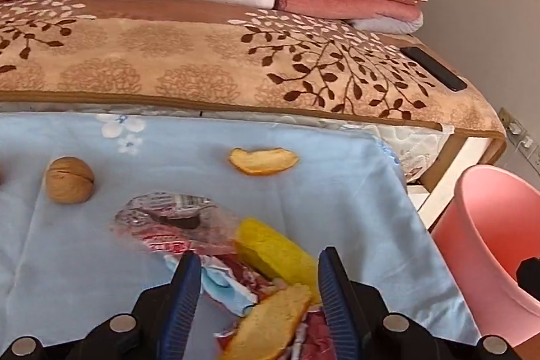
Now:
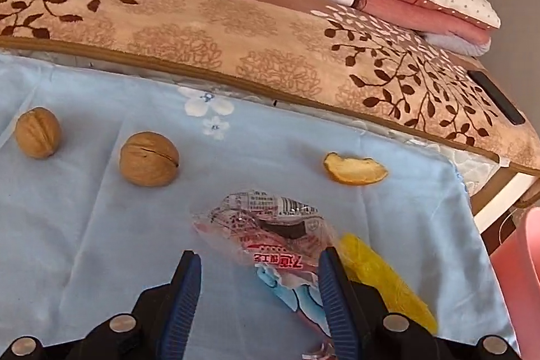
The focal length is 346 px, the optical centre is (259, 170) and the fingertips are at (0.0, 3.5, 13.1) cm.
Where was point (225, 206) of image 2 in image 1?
[127, 209]
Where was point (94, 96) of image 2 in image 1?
[26, 134]
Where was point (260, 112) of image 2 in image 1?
[176, 124]
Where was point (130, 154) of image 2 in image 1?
[51, 178]
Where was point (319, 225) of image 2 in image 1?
[212, 214]
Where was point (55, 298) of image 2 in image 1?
[2, 304]
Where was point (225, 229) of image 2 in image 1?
[128, 228]
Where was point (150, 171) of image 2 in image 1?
[68, 189]
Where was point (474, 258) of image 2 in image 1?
[404, 226]
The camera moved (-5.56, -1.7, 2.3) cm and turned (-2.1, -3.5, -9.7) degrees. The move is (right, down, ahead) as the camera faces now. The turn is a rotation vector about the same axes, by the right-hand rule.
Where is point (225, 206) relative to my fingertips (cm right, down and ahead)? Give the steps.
In image 1: (127, 209)
Lens distortion: too large to triangulate
Estimated depth ≈ 19.5 cm
Right of the camera = (x - centre x) · depth / focal length = (225 - 259) · 19.5 / 346 = -1.9 cm
Down from the camera = (y - centre y) · depth / focal length = (206 - 170) · 19.5 / 346 = 2.0 cm
Offset = (right, down, depth) - fingertips = (-1.9, 2.0, 19.5) - (0.0, 3.5, 13.1) = (-1.9, -1.5, 6.4) cm
Between the fingers? no
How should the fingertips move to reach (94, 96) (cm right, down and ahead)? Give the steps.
In image 1: (26, 134)
Lens distortion: too large to triangulate
Estimated depth ≈ 25.0 cm
Right of the camera ≈ -13.2 cm
Down from the camera ≈ -5.9 cm
Offset = (right, down, depth) - fingertips = (-13.2, -5.9, 25.0) - (0.0, 3.5, 13.1) = (-13.2, -9.4, 11.9) cm
Between the fingers? no
